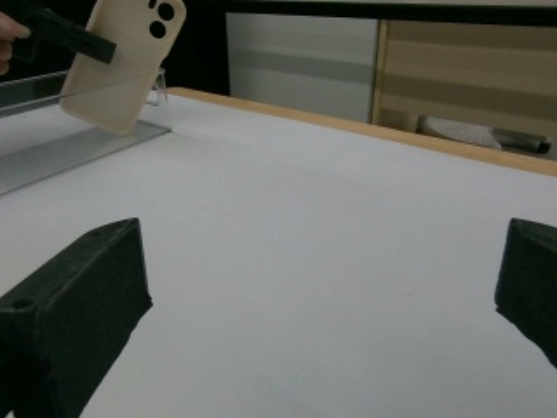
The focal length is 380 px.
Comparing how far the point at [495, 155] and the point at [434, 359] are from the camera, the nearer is the point at [434, 359].
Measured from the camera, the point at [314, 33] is 150 centimetres away.
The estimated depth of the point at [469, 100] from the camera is 131 centimetres.
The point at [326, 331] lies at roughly 20 centimetres from the camera.
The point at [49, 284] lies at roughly 6 centimetres from the camera.
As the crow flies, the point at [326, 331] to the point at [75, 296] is 16 centimetres.
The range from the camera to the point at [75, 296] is 7 centimetres.
